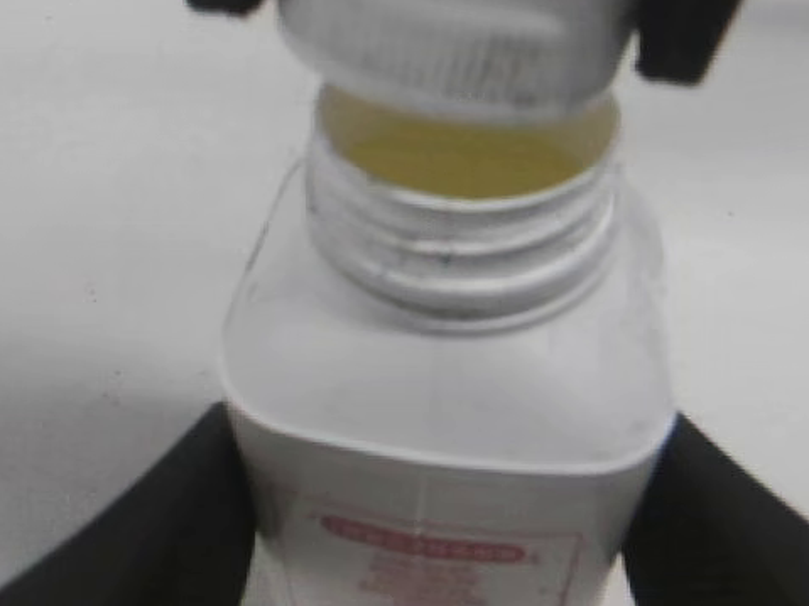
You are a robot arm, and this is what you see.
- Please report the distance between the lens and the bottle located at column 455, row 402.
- Estimated at 3.8 in.
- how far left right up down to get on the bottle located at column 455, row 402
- Move 0.1 in right and 0.8 in up to align with the bottle located at column 455, row 402.
